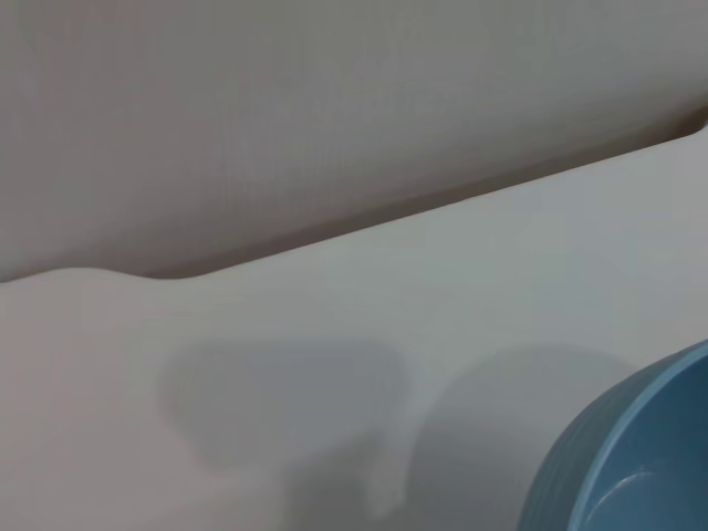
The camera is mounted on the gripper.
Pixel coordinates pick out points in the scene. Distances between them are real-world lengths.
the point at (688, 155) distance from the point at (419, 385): 22 cm.
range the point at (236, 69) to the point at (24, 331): 14 cm.
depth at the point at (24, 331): 29 cm.
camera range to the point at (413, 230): 33 cm.
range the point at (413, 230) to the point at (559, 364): 9 cm.
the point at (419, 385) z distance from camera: 29 cm.
